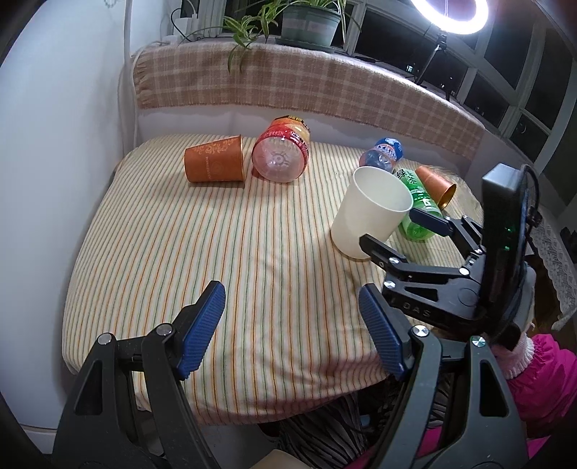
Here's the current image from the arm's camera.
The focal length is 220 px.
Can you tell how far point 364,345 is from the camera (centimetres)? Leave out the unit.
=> 20.1
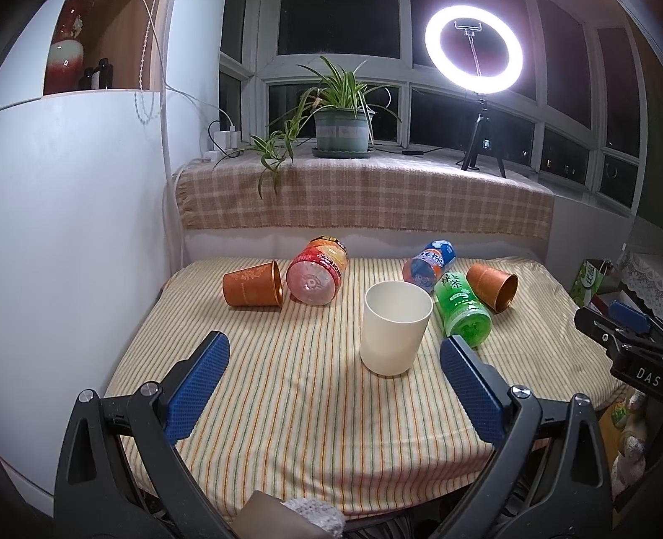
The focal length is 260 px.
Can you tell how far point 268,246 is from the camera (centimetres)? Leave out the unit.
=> 55.4
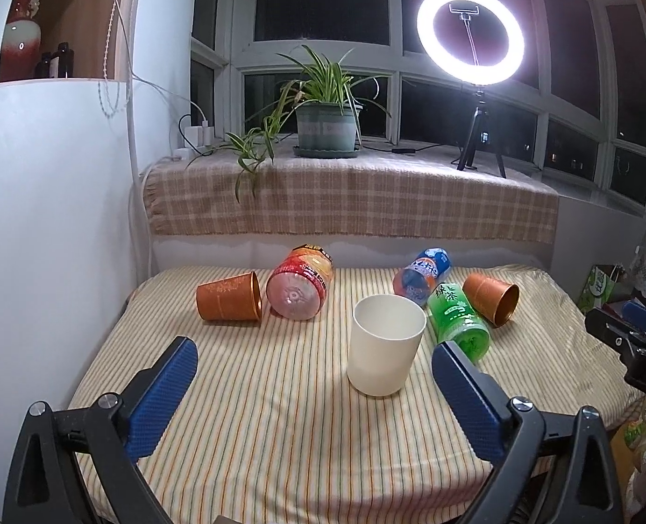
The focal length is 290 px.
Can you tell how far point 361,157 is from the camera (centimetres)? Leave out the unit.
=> 60.6
